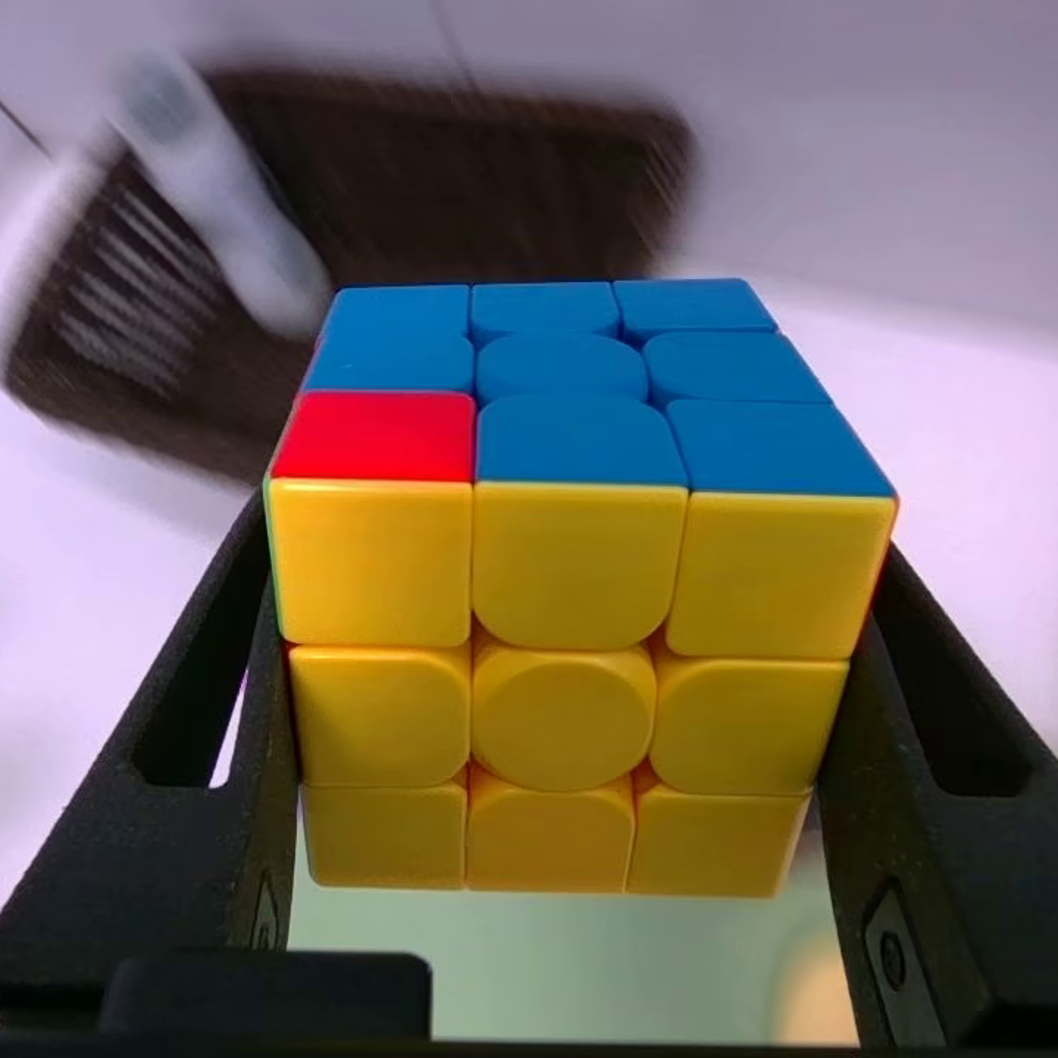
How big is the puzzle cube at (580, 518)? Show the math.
Real span: about 7.7 cm
Endpoints: (580, 284), (580, 891)
Apparent span = 891 - 284 = 607 px
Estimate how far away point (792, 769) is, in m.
0.103
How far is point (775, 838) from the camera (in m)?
0.110
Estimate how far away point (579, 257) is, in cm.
44.7
